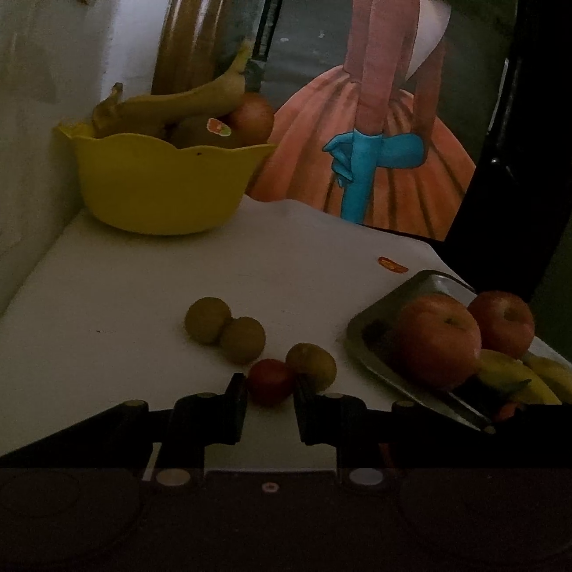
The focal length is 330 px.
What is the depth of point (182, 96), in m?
0.250
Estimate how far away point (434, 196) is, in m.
0.753
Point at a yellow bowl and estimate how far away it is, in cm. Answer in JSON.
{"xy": [161, 185], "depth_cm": 23.7}
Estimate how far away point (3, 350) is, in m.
0.148
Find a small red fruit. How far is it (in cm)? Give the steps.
Pixel: (271, 381)
Opposite edges: (264, 407), (275, 359)
Size in the image = √((275 − 264)² + (407 − 359)²) = 49 px
Actual size ≈ 2.4 cm
Distance = focal length × actual size / size in the image = 330 × 2.4 / 49 = 16.2 cm
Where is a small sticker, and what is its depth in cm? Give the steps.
Pixel: (393, 264)
Opposite edges: (377, 258), (405, 272)
Size in the image = √((405 − 377)² + (272 − 258)²) = 31 px
Actual size ≈ 3.7 cm
Distance = focal length × actual size / size in the image = 330 × 3.7 / 31 = 39.4 cm
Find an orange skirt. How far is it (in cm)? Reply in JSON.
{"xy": [315, 163], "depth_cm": 65.8}
